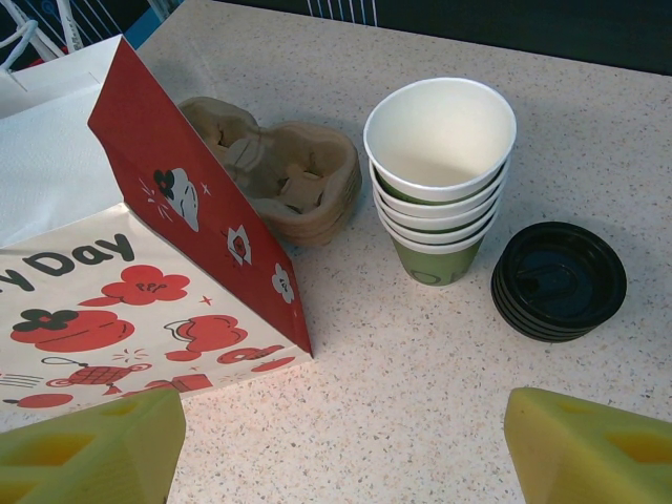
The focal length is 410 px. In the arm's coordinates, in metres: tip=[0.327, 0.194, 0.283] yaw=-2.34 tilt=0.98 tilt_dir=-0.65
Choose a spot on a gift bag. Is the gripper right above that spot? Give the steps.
Gift bag: at (145, 280)
Where the gripper would land: (406, 461)
Offset right in the picture ≈ -0.108 m
Offset up in the picture ≈ 0.072 m
Picture right, in the arm's axes = (cos(yaw), sin(yaw)) = (cos(-2.34), sin(-2.34)) = (-0.696, -0.718)
Picture up, in the arm's axes = (-sin(yaw), cos(yaw)) = (0.718, -0.696)
Move = offset right * picture right + offset up * picture up = -0.108 * (-0.696, -0.718) + 0.072 * (0.718, -0.696) = (0.127, 0.027) m
Goal = tip + move = (0.327, 0.194) + (0.127, 0.027) = (0.454, 0.221) m
Length of the move = sqrt(0.127^2 + 0.027^2) = 0.130 m
Lined up (within 0.02 m)? 0.130 >= 0.02, so no
